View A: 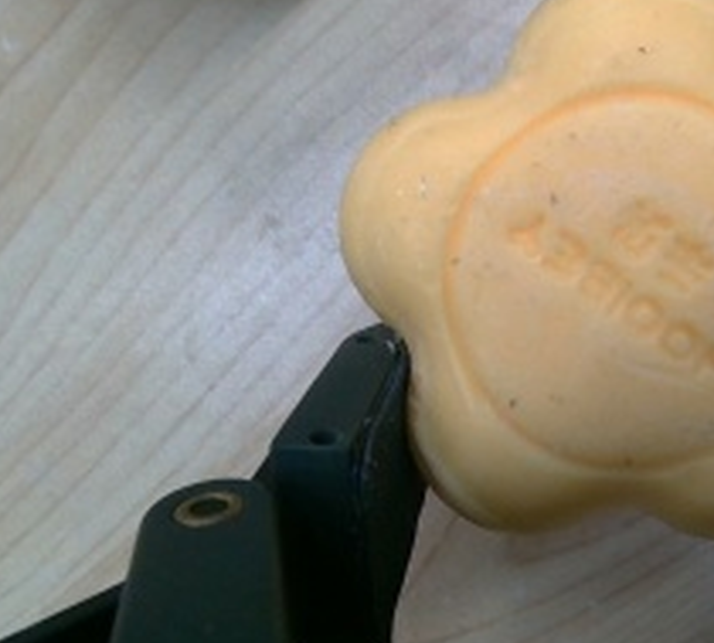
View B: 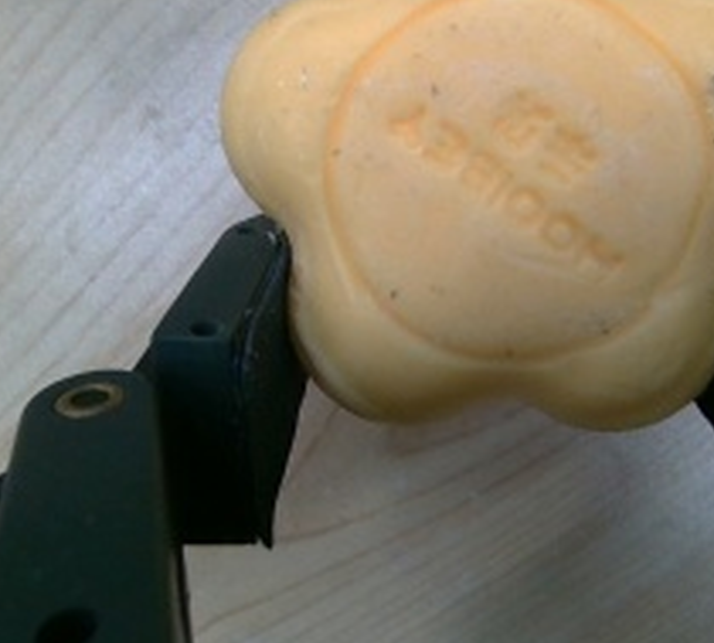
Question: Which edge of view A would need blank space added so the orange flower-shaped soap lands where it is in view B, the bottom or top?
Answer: bottom

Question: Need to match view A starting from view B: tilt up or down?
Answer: up

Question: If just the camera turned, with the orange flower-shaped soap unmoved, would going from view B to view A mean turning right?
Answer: no

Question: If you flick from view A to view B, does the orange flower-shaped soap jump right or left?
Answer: left

